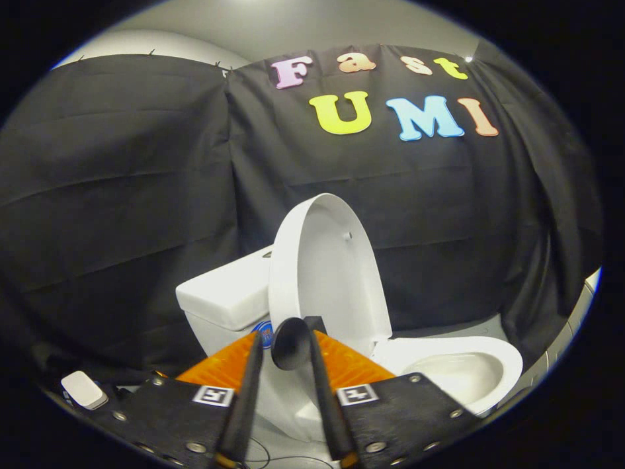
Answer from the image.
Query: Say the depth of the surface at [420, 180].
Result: about 0.936 metres
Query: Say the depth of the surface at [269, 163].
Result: about 1.044 metres
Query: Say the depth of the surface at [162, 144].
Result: about 0.726 metres
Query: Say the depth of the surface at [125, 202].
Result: about 0.596 metres
